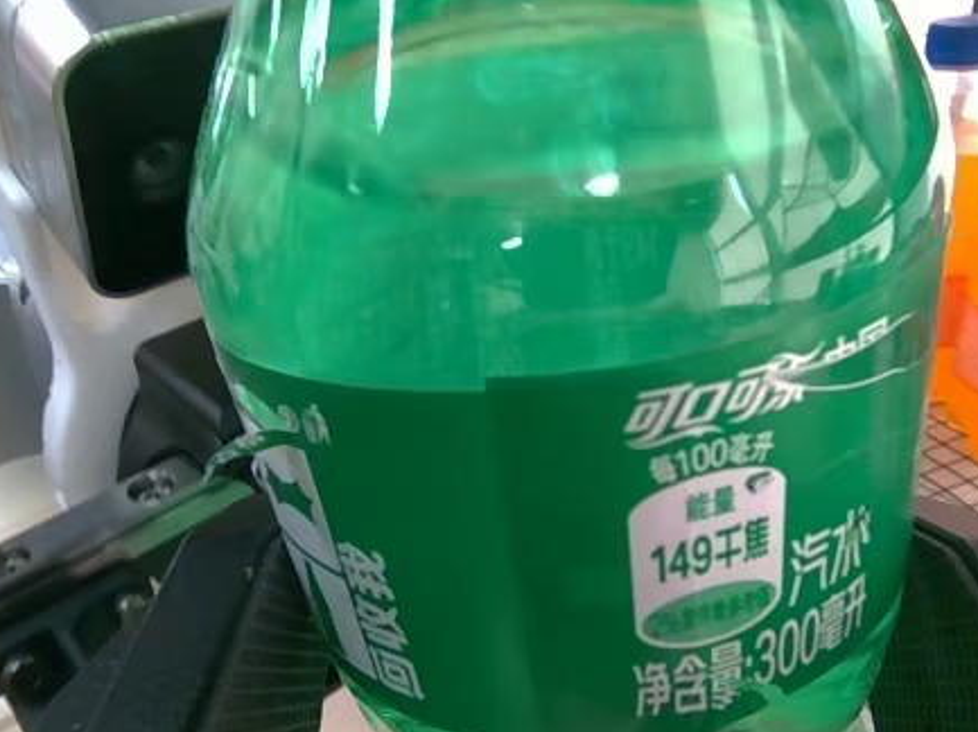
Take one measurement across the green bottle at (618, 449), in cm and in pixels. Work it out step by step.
Actual size ≈ 4.6 cm
Edge pixels: (269, 449), (915, 449)
Apparent size = 915 − 269 = 646 px
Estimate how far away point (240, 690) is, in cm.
6.4
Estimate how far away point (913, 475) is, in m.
0.067
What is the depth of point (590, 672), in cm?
6.1
